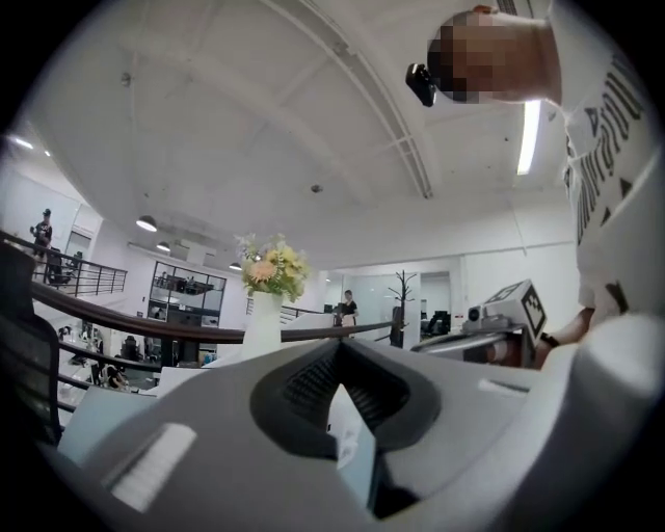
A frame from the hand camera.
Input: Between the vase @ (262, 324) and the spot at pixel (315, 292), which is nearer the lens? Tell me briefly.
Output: The vase @ (262, 324) is nearer the lens.
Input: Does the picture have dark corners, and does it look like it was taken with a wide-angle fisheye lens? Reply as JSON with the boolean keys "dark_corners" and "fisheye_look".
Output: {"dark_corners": true, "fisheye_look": true}
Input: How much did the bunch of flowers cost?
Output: The photo can't show what the flowers cost, so I can't tell.
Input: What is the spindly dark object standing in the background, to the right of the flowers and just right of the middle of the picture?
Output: It looks like a dark coat stand with several branching arms.
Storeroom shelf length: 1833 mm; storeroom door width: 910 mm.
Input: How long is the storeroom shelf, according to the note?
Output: The note gives the storeroom shelf's length as 1833 mm.
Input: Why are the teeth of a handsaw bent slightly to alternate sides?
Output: It makes the cut a little wider than the blade, so the saw doesn't bind in the wood.
